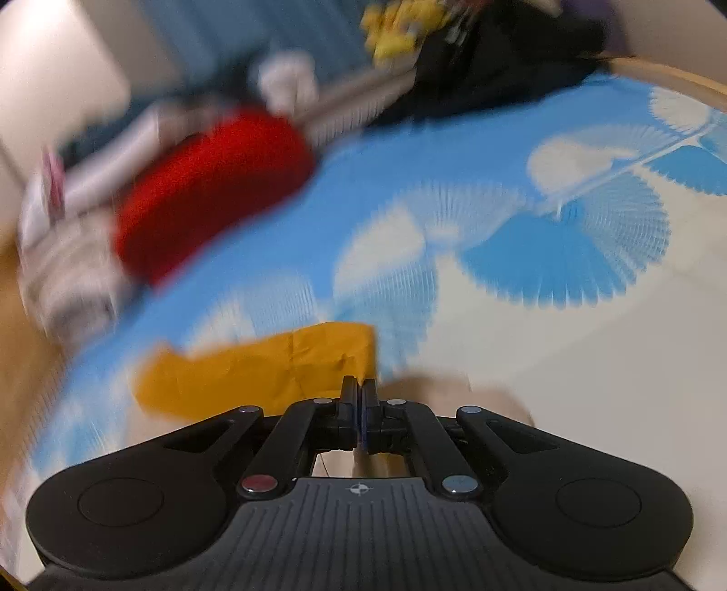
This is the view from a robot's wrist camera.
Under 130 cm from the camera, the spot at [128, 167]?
Yes
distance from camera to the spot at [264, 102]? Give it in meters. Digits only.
0.83
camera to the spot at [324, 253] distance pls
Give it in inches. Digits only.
20
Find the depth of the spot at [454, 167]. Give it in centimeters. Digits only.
52
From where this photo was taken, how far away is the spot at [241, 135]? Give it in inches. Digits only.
29
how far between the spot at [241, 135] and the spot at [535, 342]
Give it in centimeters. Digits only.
79
